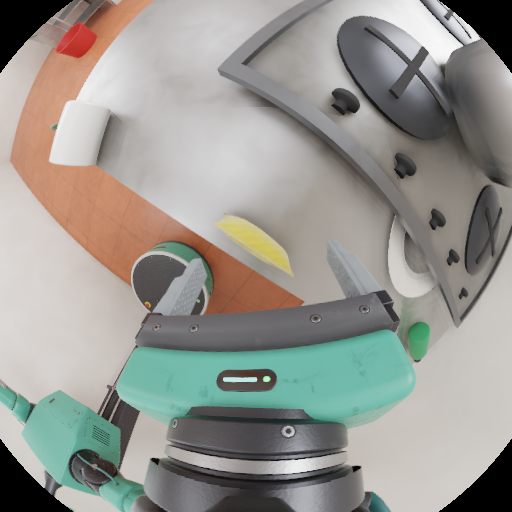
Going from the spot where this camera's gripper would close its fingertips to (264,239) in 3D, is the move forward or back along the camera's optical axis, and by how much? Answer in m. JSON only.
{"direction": "forward", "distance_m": 0.057}

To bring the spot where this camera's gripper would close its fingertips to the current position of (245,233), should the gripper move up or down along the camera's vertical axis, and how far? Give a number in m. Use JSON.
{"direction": "up", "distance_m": 0.028}

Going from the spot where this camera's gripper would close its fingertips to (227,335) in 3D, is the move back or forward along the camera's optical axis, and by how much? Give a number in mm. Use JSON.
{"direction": "back", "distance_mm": 96}

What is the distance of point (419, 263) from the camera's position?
286 millimetres

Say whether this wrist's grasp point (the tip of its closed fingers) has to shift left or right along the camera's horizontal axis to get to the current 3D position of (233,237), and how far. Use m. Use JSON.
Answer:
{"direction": "left", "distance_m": 0.031}

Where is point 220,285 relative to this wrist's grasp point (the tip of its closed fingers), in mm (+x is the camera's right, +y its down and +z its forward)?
(-278, 223, 1254)

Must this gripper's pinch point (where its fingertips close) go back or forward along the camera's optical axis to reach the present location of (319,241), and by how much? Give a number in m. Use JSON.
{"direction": "forward", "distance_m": 0.108}

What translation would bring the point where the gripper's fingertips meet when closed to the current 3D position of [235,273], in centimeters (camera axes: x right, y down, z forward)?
(-15.6, 12.5, 121.0)

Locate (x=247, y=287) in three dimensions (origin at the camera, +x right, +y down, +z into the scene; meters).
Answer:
(-0.064, 0.239, 1.421)

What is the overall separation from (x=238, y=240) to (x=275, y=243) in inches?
2.08

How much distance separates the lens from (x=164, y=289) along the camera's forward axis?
1.124 metres

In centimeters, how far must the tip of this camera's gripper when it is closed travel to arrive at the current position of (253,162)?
14.3

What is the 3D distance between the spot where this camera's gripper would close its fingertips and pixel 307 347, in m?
0.111

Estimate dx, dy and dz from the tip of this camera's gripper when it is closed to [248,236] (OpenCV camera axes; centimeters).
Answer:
(-1.5, -2.5, 4.8)

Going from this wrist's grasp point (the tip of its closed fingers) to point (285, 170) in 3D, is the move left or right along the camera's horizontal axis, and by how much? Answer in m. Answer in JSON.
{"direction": "right", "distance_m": 0.033}

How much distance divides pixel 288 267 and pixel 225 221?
9.2cm

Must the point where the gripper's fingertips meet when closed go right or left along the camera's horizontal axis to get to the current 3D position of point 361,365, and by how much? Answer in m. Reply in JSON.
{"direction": "right", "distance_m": 0.026}

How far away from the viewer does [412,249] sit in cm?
27.4

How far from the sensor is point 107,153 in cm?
21.4

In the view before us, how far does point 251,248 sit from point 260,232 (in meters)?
0.029
